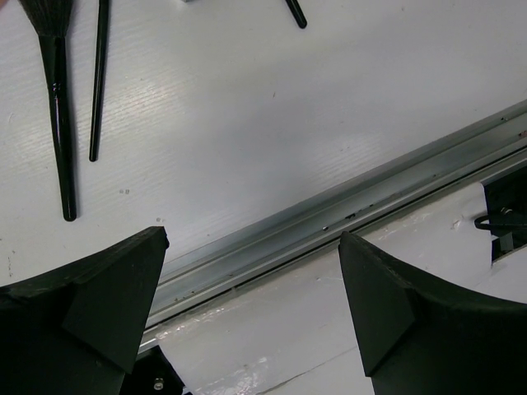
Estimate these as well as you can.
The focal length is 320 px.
Guess how far the fluffy-headed black brush near column 48, row 16 is from the lens. Use m. No need to be exact.
=> Looks like 0.24 meters.
Tell me the along-axis distance from the gripper's tips to the thin black stick near column 103, row 24. Use m. No need to be exact.
=> The thin black stick near column 103, row 24: 0.19 meters.
Is the thin black stick near column 103, row 24 leftward or rightward of the gripper?
=> My answer: left.
Horizontal alignment with the fluffy-headed black brush near column 48, row 16 requires moving which way, left or right?
=> The fluffy-headed black brush near column 48, row 16? left.
